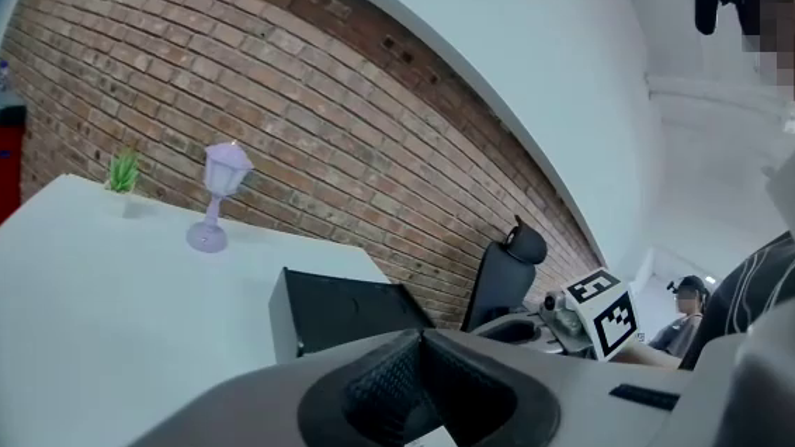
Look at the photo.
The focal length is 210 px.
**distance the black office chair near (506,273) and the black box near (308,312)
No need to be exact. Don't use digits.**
seventy-nine centimetres

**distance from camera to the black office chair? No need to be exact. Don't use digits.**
eighty-four centimetres

